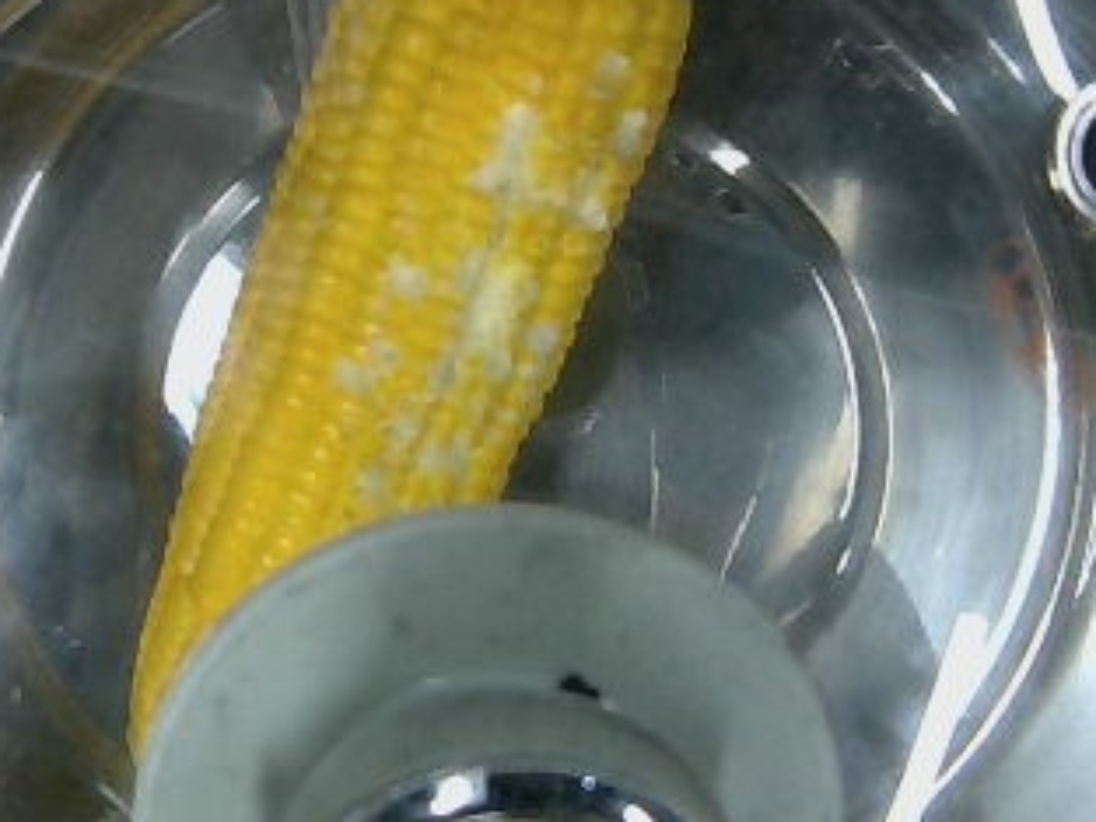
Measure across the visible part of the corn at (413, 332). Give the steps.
Actual size ≈ 4.7 cm
Edge pixels: (249, 275), (550, 380)
Size in the image = √((550 − 249)² + (380 − 275)²) = 319 px
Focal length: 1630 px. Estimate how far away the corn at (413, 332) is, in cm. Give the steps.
Depth = focal length × actual size / size in the image = 1630 × 4.7 / 319 = 24.0 cm
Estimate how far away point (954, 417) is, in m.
0.273
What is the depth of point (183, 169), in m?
0.267
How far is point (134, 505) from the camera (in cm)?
28.5
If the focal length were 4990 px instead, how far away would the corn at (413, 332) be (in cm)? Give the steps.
Depth = focal length × actual size / size in the image = 4990 × 4.7 / 319 = 73.5 cm
